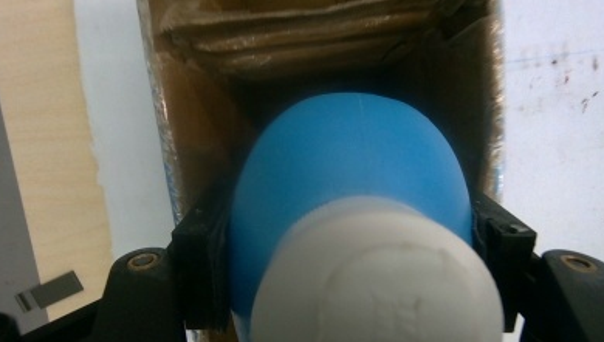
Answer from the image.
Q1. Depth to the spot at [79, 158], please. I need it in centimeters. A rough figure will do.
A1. 29

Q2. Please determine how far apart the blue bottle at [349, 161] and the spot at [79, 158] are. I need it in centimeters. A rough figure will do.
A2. 29

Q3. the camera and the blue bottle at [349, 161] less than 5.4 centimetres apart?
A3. nope

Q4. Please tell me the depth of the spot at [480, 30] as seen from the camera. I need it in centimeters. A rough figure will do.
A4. 10

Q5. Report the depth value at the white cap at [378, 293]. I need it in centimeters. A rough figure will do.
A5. 5

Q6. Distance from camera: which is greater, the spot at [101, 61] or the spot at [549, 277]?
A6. spot at [101, 61]

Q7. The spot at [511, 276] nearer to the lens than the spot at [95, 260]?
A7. yep

